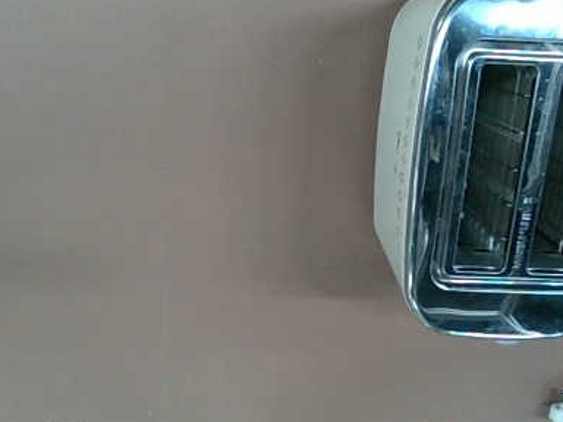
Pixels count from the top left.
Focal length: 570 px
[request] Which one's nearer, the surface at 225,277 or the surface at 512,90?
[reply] the surface at 512,90
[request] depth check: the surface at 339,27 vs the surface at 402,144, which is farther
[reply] the surface at 339,27
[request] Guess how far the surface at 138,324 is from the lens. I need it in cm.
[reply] 60.2 cm
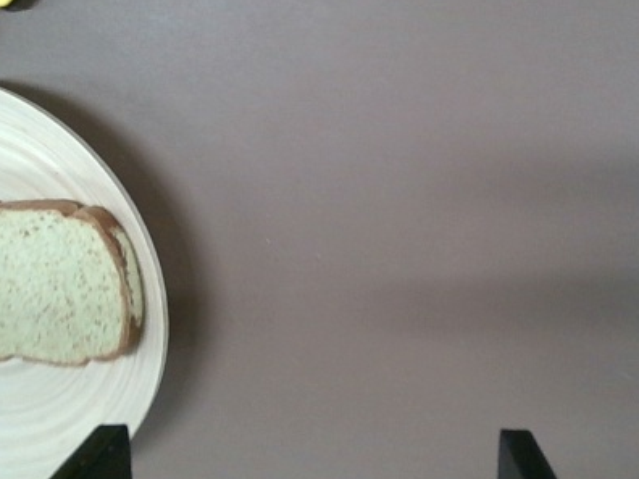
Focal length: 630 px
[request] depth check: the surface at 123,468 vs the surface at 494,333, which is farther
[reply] the surface at 494,333
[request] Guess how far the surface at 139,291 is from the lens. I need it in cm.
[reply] 40.4 cm
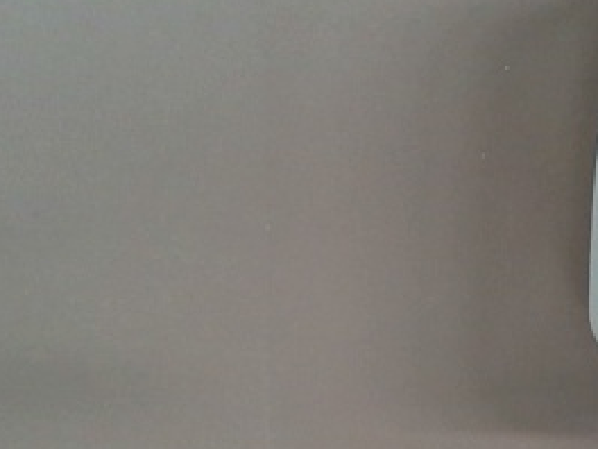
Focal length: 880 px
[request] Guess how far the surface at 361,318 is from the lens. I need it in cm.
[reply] 56.6 cm
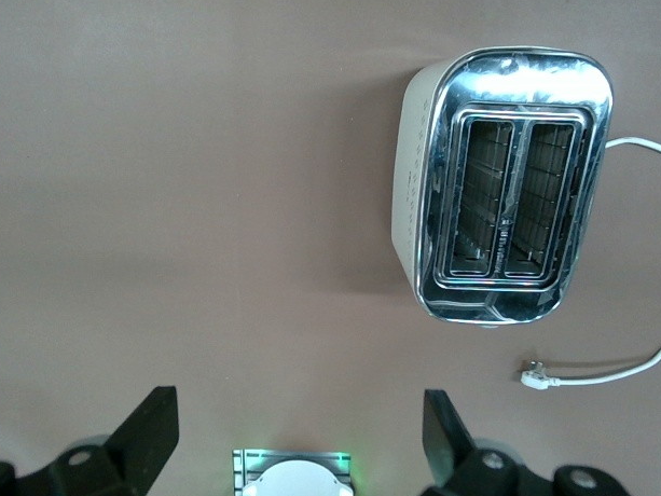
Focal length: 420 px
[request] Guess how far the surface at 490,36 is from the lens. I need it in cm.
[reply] 48.4 cm
